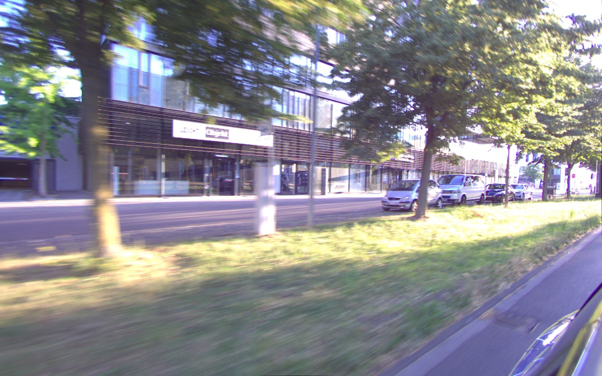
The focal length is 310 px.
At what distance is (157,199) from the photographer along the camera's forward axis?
1658cm

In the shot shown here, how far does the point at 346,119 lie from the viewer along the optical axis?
386 inches

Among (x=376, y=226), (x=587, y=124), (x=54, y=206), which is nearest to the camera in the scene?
(x=376, y=226)

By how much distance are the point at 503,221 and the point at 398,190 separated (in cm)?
487

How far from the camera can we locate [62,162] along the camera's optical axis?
2349cm

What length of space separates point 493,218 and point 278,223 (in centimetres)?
835

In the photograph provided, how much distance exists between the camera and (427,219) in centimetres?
1104

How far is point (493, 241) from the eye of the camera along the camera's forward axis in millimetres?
6966

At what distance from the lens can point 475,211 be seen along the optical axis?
13515 millimetres

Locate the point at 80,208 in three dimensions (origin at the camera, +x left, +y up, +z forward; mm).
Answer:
(8802, -948, 12627)

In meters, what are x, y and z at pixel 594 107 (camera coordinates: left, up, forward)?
(-19.89, 4.94, 20.79)

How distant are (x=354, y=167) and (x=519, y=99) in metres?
19.7

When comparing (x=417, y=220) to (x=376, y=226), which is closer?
(x=376, y=226)

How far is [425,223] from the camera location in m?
10.2

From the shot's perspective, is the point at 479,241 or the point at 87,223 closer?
the point at 479,241

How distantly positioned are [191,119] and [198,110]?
38.8 feet

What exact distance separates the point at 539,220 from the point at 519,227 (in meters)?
2.33

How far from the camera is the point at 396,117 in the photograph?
10.6m

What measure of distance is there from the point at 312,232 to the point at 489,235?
4.51m

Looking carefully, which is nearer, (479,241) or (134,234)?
(479,241)

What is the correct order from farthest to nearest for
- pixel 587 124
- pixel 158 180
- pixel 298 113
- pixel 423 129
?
pixel 587 124 → pixel 158 180 → pixel 423 129 → pixel 298 113

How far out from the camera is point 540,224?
32.7 ft

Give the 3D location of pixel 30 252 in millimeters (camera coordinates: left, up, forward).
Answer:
(4688, -1158, 5487)
